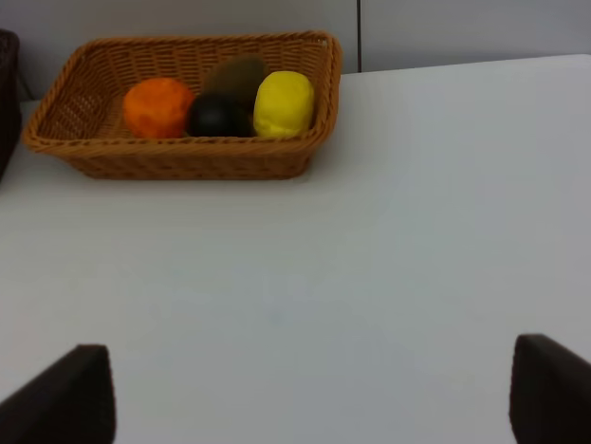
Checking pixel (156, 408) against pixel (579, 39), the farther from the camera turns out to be pixel (579, 39).
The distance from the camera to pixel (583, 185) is 51 cm.
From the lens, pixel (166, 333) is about 45 cm away.
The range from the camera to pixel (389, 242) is 49 cm.
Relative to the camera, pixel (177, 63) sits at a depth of 65 cm.
